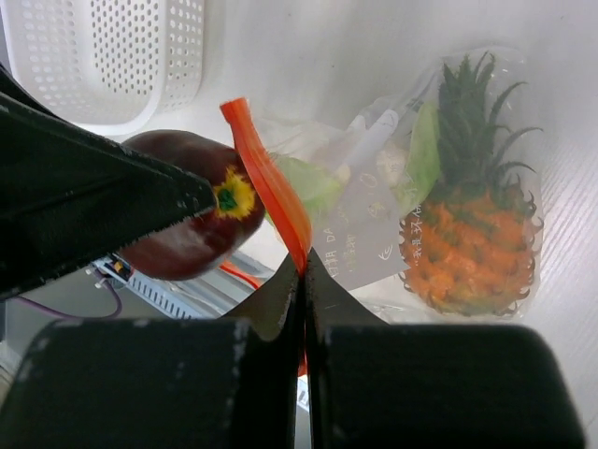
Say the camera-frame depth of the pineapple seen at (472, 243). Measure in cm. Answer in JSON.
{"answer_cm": 32.2}

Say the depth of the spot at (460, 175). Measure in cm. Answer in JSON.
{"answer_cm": 32.1}

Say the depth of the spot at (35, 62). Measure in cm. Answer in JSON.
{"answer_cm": 40.7}

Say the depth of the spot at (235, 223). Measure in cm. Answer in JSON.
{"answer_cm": 16.4}

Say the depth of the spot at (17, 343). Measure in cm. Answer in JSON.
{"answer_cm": 64.1}

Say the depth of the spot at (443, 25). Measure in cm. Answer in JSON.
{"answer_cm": 29.7}

